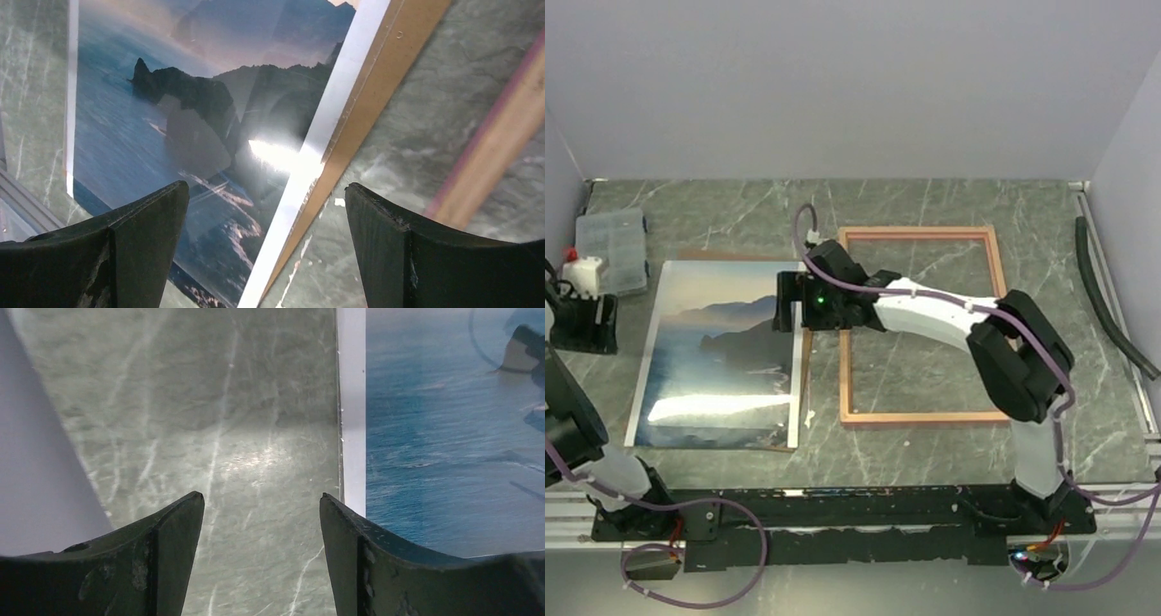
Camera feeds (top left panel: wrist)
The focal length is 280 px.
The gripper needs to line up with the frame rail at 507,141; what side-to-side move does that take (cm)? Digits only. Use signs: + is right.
12.6
